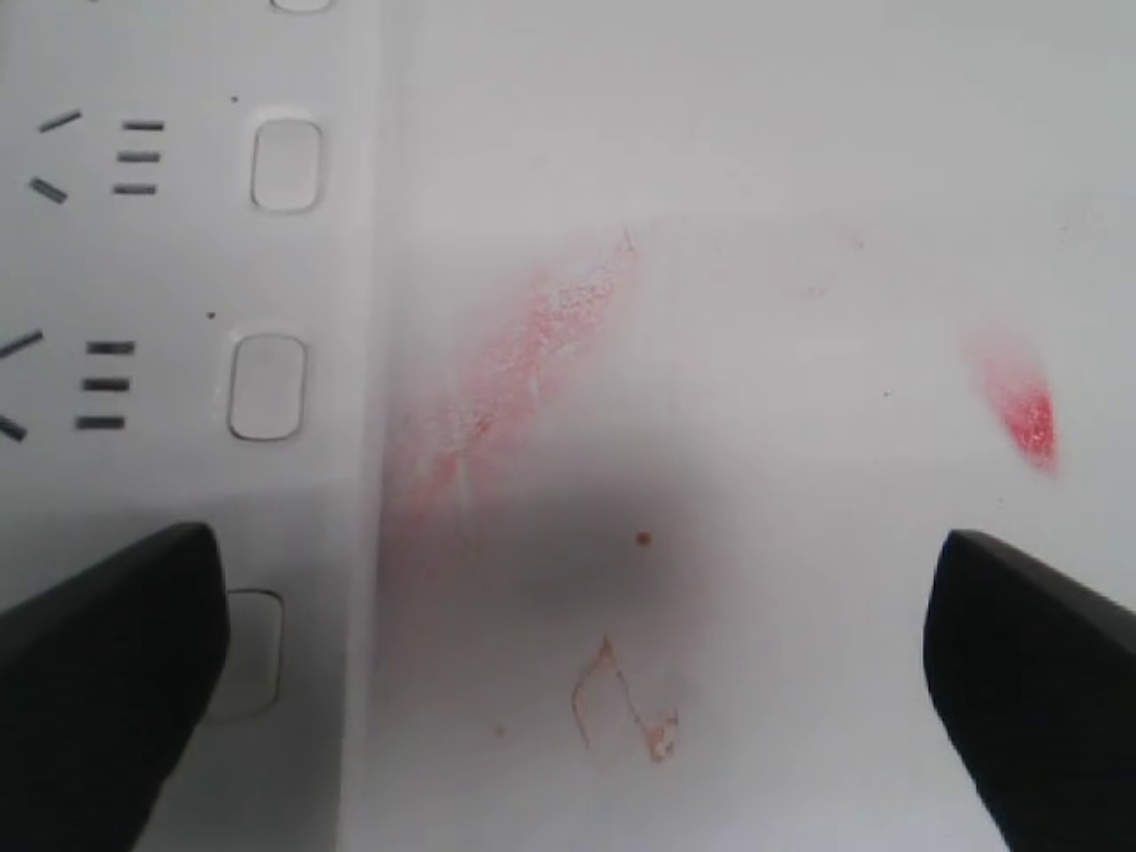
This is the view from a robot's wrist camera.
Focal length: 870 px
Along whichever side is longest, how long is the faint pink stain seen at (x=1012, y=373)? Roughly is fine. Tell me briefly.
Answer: Looks like 3cm.
